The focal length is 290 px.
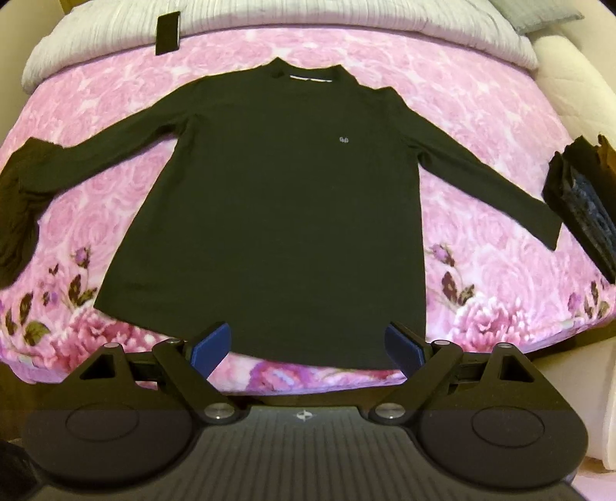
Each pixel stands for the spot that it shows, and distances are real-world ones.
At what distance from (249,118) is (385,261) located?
368 millimetres

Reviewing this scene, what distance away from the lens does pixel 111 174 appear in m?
0.459

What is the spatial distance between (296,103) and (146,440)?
60.8 centimetres

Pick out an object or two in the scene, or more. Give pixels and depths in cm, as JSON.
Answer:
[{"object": "black long-sleeved shirt", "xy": [285, 192], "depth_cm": 46.2}, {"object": "pink rose-print bedspread", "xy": [481, 115], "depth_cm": 60.1}]

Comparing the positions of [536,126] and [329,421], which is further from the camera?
[536,126]

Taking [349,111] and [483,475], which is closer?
[483,475]

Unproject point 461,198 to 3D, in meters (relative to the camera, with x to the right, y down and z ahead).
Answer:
(0.291, -0.125, 0.499)

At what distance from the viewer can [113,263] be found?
0.383 meters

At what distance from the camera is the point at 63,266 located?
15.11 inches

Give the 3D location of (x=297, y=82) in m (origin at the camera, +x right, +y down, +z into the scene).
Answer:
(-0.026, -0.398, 0.557)

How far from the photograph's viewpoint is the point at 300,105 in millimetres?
533

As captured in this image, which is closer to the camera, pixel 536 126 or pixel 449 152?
pixel 449 152

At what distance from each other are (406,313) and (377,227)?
0.141m

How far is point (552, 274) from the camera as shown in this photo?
46.2 cm

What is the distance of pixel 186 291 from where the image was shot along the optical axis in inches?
15.50

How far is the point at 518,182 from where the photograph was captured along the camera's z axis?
540 mm

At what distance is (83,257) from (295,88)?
0.537 metres

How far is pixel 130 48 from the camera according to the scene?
1.968 feet
